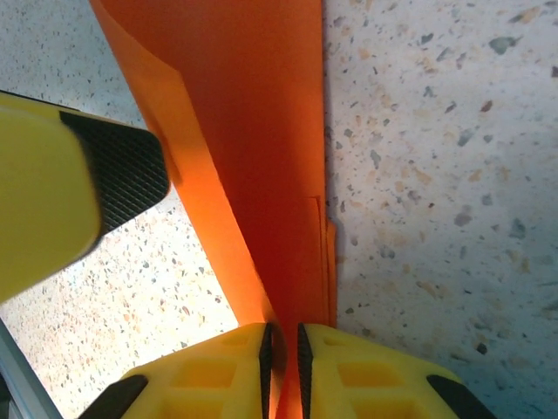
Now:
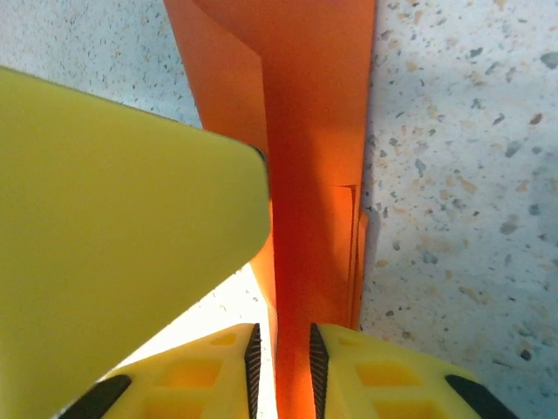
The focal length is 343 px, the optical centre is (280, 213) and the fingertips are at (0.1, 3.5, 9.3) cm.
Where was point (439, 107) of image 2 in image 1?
[393, 96]
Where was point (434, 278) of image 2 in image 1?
[392, 272]
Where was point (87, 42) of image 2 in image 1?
[40, 34]
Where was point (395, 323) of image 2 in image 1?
[355, 320]
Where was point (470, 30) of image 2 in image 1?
[421, 15]
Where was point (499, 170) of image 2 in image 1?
[452, 160]
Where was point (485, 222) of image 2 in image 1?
[440, 213]
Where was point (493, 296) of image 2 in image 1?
[449, 289]
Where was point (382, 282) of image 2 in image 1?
[341, 279]
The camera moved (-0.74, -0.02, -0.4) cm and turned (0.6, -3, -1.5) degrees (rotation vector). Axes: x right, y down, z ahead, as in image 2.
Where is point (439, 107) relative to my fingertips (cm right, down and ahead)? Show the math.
In image 1: (393, 96)
Lens distortion: small
Corrected for the turn = (393, 96) rotated by (-0.6, 3, 1.5) degrees = (416, 101)
Shift in x = 416 − 439 = -23 px
Pixels from centre = 416 − 280 = 136 px
Depth = (focal length × move right − pixels from centre × move ahead) / shift = (343 × (-0.74) − 136 × (-0.4)) / (-23) = (-253.82 − (-54.4)) / (-23) = -199.42 / (-23) = 8.7 cm
Right of the camera = (x − centre x) × depth / focal length = (439 − 280) × 8.7 / 343 = 4.0 cm
Down from the camera = (y − centre y) × depth / focal length = (107 − 213) × 8.7 / 343 = -2.7 cm
From the fingertips = (right, down, depth) − fingertips = (4.0, -2.7, 8.7) − (0.1, 3.5, 9.3) = (3.9, -6.2, -0.6) cm
Between the fingers? no
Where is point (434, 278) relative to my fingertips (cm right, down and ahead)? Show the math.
In image 1: (392, 272)
Lens distortion: small
Corrected for the turn = (392, 272) rotated by (-0.6, 3, 1.5) degrees = (411, 280)
Shift in x = 411 − 434 = -23 px
Pixels from centre = 411 − 280 = 131 px
Depth = (focal length × move right − pixels from centre × move ahead) / shift = (343 × (-0.74) − 131 × (-0.4)) / (-23) = (-253.82 − (-52.4)) / (-23) = -201.42 / (-23) = 8.8 cm
Right of the camera = (x − centre x) × depth / focal length = (434 − 280) × 8.8 / 343 = 4.0 cm
Down from the camera = (y − centre y) × depth / focal length = (278 − 213) × 8.8 / 343 = 1.7 cm
From the fingertips = (right, down, depth) − fingertips = (4.0, 1.7, 8.8) − (0.1, 3.5, 9.3) = (3.9, -1.8, -0.5) cm
Between the fingers? maybe
